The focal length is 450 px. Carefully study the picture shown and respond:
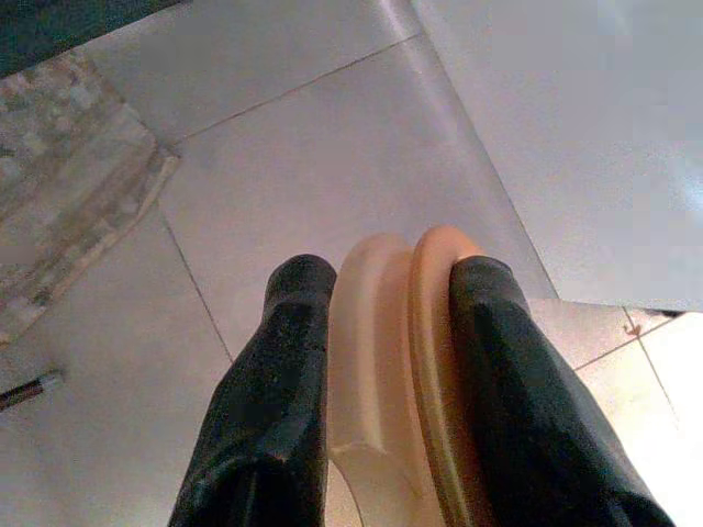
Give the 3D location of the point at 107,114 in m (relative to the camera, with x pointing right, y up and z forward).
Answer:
(-0.370, 0.222, 0.658)

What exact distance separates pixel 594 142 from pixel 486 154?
246 millimetres

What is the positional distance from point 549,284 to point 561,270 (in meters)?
0.051

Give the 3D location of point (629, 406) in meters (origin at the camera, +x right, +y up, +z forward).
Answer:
(0.421, -0.220, 0.683)

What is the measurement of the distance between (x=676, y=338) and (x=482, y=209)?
1.182 ft

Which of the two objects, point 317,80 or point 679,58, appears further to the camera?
point 317,80

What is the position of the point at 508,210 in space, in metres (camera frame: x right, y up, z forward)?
(0.230, 0.081, 0.678)

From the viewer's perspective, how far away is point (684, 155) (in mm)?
353

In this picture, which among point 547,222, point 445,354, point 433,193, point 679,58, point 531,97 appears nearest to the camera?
point 445,354

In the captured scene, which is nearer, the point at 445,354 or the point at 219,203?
the point at 445,354

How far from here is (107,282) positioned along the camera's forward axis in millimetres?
672

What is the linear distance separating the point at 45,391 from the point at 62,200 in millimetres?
286

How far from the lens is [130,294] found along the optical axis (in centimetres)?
67.5

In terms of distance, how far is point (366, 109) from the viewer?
2.255 ft

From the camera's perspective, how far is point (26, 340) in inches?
26.16

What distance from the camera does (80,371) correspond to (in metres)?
0.669

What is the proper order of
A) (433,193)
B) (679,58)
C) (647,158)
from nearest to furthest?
(679,58), (647,158), (433,193)

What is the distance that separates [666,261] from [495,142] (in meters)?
0.286

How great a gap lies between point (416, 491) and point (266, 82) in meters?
0.705

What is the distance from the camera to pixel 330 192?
26.97 inches

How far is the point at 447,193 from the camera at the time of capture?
68.0cm

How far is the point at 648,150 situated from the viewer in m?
0.384

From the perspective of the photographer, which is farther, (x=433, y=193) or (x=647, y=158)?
(x=433, y=193)
